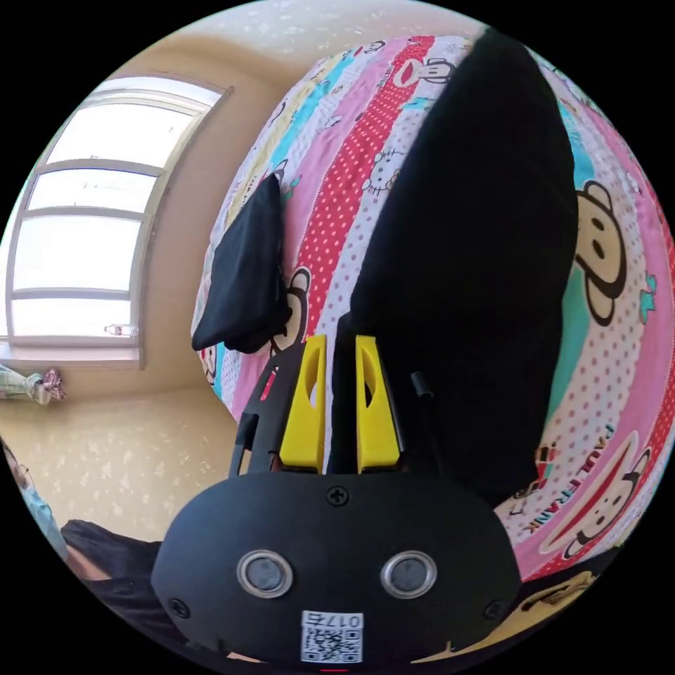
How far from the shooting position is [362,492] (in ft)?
0.150

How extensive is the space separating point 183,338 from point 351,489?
1.490 m

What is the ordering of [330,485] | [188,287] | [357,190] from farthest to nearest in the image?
[188,287], [357,190], [330,485]

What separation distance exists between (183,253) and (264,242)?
981 mm

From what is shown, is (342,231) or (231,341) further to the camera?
(231,341)

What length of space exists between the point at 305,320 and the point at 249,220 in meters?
0.253

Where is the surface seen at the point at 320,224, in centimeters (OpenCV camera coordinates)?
(-2.8, -19.3, 28.0)

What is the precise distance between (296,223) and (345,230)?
0.428ft

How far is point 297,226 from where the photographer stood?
1.039ft

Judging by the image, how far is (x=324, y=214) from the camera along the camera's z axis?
0.274m

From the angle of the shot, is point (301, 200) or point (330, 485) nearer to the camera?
point (330, 485)

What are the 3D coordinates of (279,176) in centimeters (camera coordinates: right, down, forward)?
(-14.0, -40.0, 35.1)

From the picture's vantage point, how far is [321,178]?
0.272 meters

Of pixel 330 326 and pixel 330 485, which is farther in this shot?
pixel 330 326

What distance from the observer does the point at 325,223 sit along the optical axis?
27.4 cm

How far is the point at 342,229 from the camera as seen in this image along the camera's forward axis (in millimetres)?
251

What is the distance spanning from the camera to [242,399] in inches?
17.64

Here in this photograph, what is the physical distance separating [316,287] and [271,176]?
29.6cm

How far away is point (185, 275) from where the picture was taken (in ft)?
3.023

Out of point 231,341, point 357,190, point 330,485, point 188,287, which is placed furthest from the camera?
point 188,287

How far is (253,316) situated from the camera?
0.302m

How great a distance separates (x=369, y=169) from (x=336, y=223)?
10.1 centimetres

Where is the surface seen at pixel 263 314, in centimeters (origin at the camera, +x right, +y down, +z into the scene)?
(-12.1, -4.9, 29.8)
